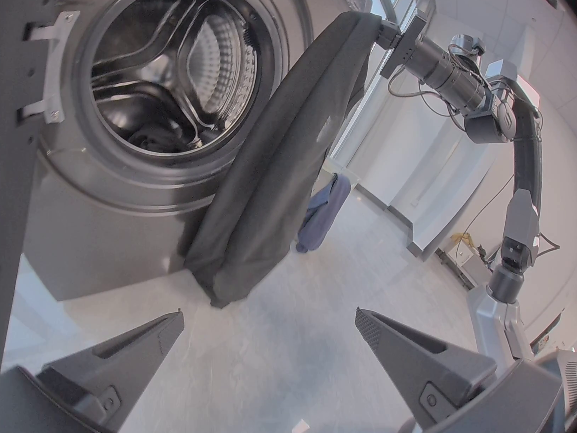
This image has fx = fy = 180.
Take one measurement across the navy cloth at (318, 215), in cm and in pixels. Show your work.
Actual size ≈ 35.2 cm
Opposite edges: (299, 251), (342, 174)
Size in pixels = √((342 - 299)² + (251 - 174)²) = 88 px
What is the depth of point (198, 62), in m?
0.395
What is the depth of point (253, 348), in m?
0.412
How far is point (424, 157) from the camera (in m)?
1.750
